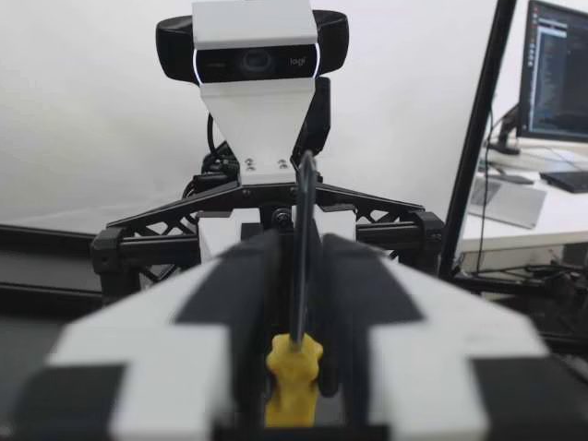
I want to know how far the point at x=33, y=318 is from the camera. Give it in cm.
61.1 centimeters.
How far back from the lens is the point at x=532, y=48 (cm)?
140.9 centimeters.
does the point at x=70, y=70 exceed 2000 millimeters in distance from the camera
No.
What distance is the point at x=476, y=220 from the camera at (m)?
1.124 meters.
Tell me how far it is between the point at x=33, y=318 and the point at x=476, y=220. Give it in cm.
81.0 centimeters.
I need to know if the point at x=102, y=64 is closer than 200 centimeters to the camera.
Yes.
